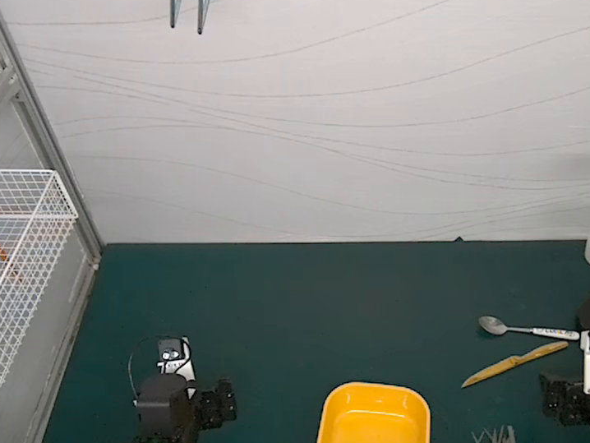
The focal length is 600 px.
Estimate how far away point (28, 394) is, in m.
1.037
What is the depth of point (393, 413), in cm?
97.5
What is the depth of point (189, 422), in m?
0.773
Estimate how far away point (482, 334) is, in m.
1.101
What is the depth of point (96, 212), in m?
1.200
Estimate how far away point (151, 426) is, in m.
0.731
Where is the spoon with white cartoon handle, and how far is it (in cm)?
(486, 323), 109.5 cm
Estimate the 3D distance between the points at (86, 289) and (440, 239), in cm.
73.1
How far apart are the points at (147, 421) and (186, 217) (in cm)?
57.9
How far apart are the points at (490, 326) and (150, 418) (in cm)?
62.1
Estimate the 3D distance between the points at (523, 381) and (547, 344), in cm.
8.5
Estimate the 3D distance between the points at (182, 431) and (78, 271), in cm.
61.7
